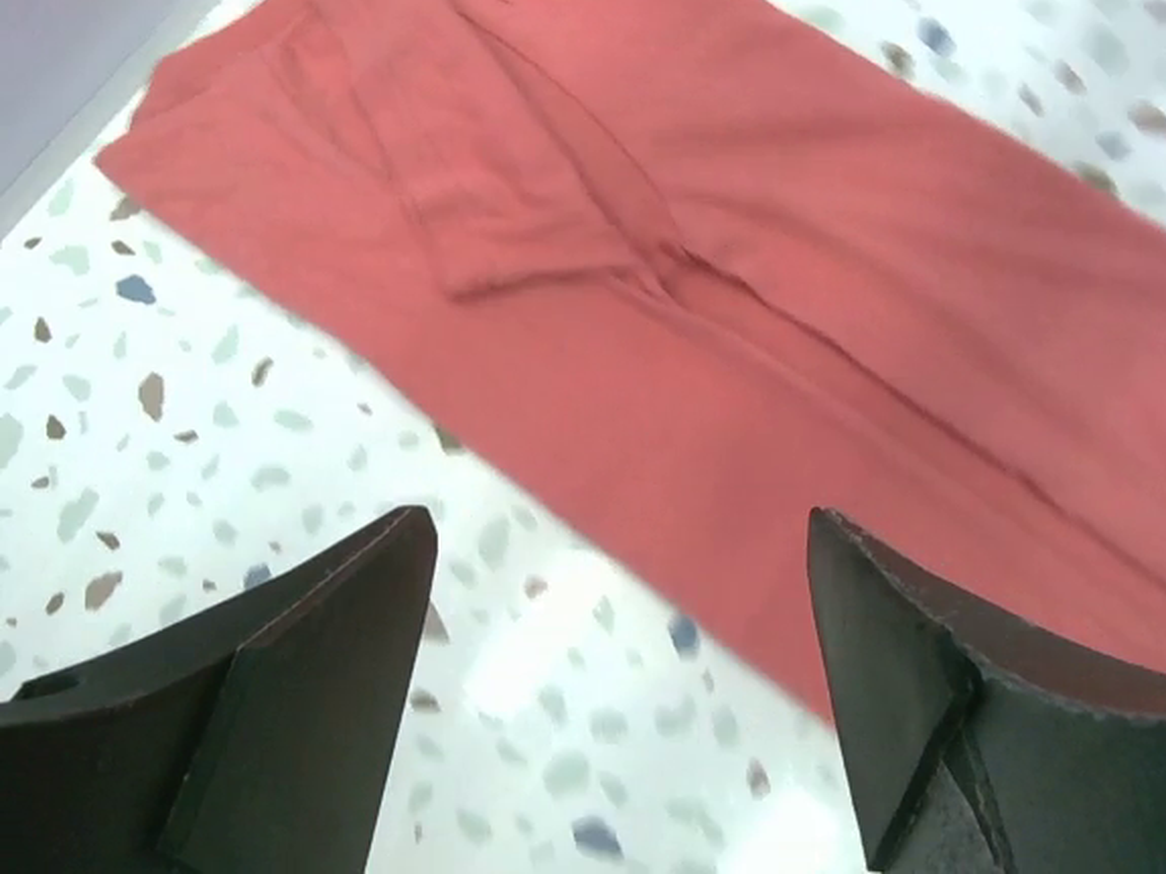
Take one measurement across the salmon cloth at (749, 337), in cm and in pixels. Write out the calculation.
Real span ~ 24.7 cm
Opposite edges: (618, 559), (900, 84)
Span in pixels = sqrt((900 - 618)**2 + (559 - 84)**2) = 552 px
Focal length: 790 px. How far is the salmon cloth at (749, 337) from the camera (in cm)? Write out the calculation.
Depth = focal length * real span / span in pixels = 790 * 24.7 / 552 = 35.3 cm
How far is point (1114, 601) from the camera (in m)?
0.321
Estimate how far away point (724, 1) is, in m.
0.369
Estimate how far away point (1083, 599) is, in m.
0.322
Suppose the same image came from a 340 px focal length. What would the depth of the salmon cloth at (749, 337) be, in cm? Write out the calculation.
Depth = focal length * real span / span in pixels = 340 * 24.7 / 552 = 15.2 cm
